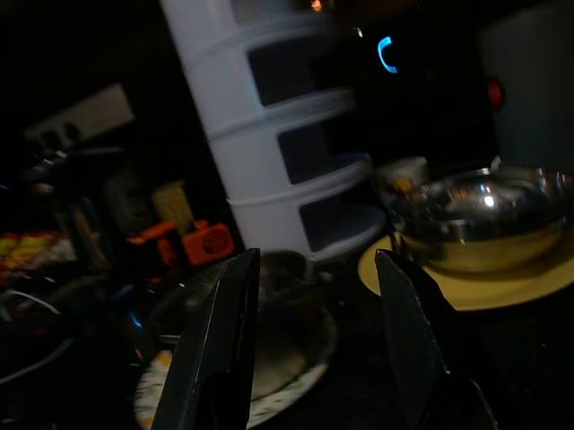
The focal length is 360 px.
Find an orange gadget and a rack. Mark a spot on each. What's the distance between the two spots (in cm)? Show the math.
Orange gadget: at (188, 246), depth: about 64.1 cm
Rack: at (268, 133), depth: about 46.1 cm
Gap in the image plane: about 22.2 cm
Depth gap = 64.1 - 46.1 = 18.0 cm
Distance = sqrt(gap in the image plane^2 + depth gap^2) = sqrt(22.2^2 + 18.0^2) = 28.6 cm
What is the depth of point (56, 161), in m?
0.60
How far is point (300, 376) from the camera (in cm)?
27.8
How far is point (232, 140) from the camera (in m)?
0.49
